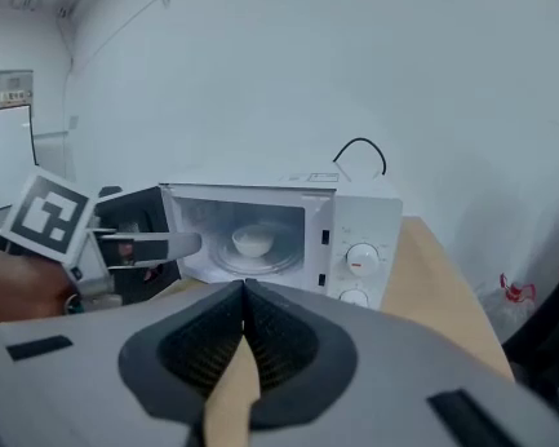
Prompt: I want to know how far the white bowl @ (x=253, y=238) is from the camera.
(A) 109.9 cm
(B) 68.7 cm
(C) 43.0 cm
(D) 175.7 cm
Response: C

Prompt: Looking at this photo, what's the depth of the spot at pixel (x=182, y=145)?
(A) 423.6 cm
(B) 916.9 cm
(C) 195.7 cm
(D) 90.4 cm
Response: D

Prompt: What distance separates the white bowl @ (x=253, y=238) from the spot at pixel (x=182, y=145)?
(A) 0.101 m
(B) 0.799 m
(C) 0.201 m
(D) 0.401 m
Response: B

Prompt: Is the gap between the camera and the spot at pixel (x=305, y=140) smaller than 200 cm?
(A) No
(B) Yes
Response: B

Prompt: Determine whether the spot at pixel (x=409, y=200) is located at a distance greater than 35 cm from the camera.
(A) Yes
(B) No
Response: A

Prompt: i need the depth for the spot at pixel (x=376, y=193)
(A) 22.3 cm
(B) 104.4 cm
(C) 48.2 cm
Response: A

